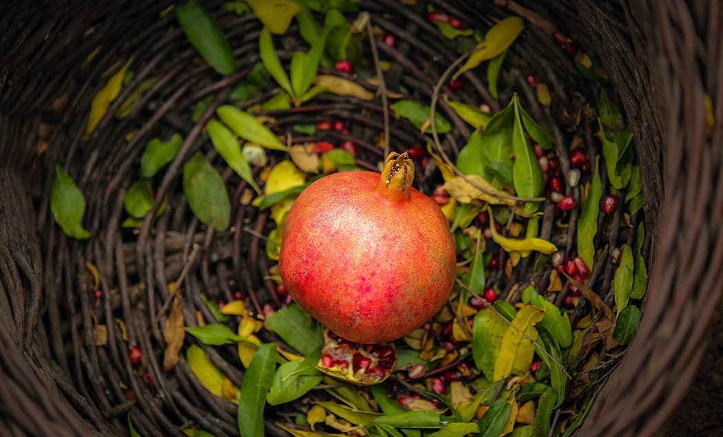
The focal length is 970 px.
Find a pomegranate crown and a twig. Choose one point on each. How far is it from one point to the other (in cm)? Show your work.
Pomegranate crown: pixel (396, 177), depth ≈ 48.5 cm
Twig: pixel (381, 88), depth ≈ 57.3 cm
Difference across the image ≈ 5.6 cm
Depth difference = 57.3 - 48.5 = 8.8 cm
Straight-line distance = √(difference across the image² + depth difference²) = √(5.6² + 8.8²) = 10.4 cm
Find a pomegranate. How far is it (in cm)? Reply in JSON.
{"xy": [369, 253], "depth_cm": 48.4}
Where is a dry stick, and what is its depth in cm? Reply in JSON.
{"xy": [441, 149], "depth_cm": 55.2}
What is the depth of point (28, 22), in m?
0.502
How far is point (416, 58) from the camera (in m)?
0.578
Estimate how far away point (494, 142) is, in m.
0.553
